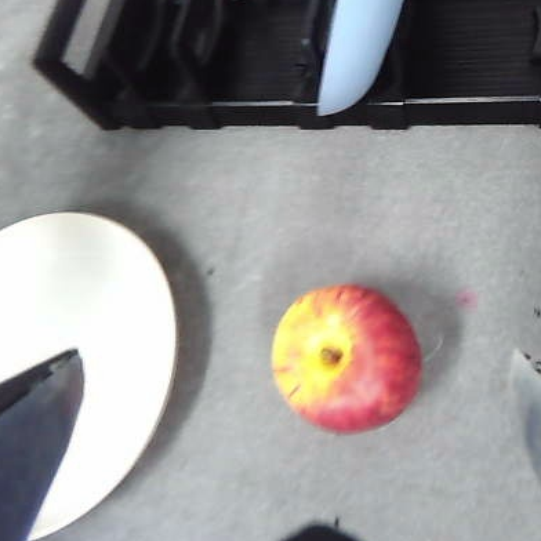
- The gripper must shift which way to line up with the apple at [345, 356], left or right?
- It's right for the apple at [345, 356].
- By how much should the gripper move forward to bring its tips level with the apple at [345, 356]?
- The apple at [345, 356]: 13.6 centimetres.
